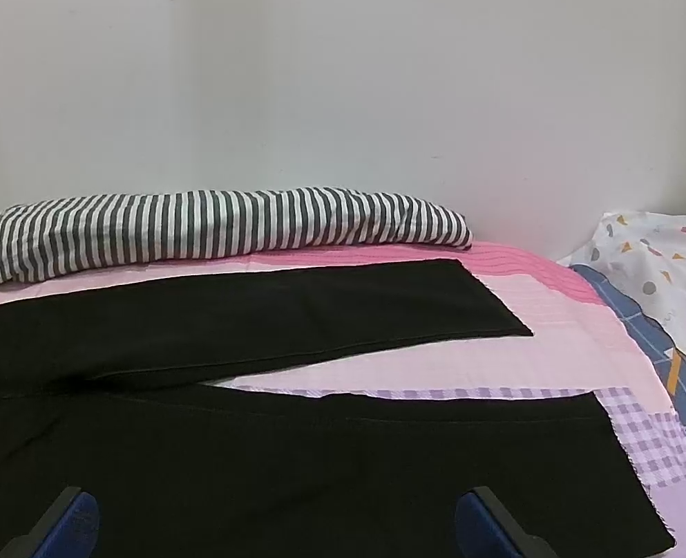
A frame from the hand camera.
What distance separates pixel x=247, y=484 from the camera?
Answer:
Roughly 273 millimetres.
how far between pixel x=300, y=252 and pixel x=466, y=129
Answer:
Roughly 385 millimetres.
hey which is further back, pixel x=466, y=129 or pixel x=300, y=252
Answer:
Pixel x=466, y=129.
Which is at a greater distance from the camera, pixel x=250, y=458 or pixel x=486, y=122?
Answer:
Pixel x=486, y=122.
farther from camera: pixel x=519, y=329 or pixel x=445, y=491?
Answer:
Pixel x=519, y=329.
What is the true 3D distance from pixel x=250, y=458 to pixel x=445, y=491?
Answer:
Roughly 152 millimetres.
